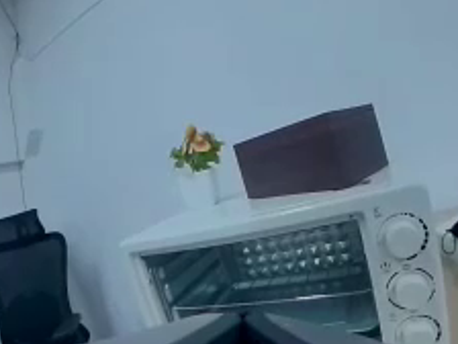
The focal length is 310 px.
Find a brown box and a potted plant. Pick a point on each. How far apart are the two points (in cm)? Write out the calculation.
Brown box: pixel (326, 152), depth: about 37.9 cm
Potted plant: pixel (195, 160), depth: about 56.5 cm
Offset across the image: about 19.6 cm
Depth offset = 56.5 - 37.9 = 18.6 cm
Total distance = sqrt(offset across the image^2 + depth offset^2) = sqrt(19.6^2 + 18.6^2) = 27.0 cm
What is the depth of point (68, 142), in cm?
162.2
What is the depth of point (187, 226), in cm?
44.3
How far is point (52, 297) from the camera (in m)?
1.321
